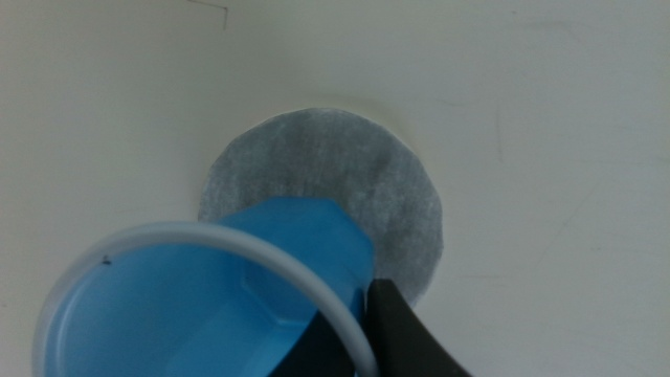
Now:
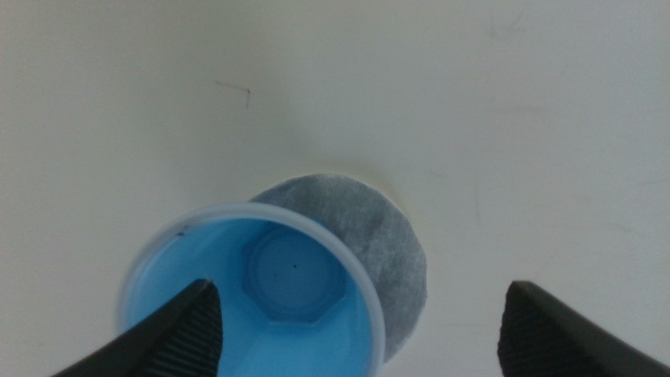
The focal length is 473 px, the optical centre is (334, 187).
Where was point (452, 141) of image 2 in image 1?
[472, 62]
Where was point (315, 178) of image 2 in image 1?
[308, 114]
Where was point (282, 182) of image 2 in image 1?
[269, 120]
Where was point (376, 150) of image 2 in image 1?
[380, 76]
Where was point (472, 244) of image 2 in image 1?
[495, 185]
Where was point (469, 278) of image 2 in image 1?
[491, 223]
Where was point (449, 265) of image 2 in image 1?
[468, 210]
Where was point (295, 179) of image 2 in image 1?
[284, 115]
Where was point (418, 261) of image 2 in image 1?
[431, 206]
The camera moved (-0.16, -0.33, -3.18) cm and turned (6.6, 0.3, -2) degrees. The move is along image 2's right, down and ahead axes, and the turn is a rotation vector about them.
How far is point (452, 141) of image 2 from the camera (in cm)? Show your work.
In image 1: (472, 62)
Lens distortion: small
Without the rotation = (472, 62) rotated by (-6.6, -0.3, 2) degrees = (469, 124)
Disparity in x = 469 - 452 = 17 px
Pixels from centre = 469 - 334 = 135 px
Depth = (focal length * move right - pixels from centre * move ahead) / disparity = (473 * (-0.16) - 135 * (-3.18)) / 17 = (-75.68 - (-429.3)) / 17 = 353.62 / 17 = 20.8 cm
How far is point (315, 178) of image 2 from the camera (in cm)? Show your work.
In image 1: (308, 114)
Lens distortion: small
Without the rotation = (308, 114) rotated by (-6.6, -0.3, 2) degrees = (307, 168)
Disparity in y = 168 - 178 = -10 px
Pixels from centre = 168 - 187 = -19 px
Depth = (focal length * move down - pixels from centre * move ahead) / disparity = (473 * (-0.33) - (-19) * (-3.18)) / (-10) = (-156.09 - 60.42) / (-10) = -216.51 / (-10) = 21.7 cm
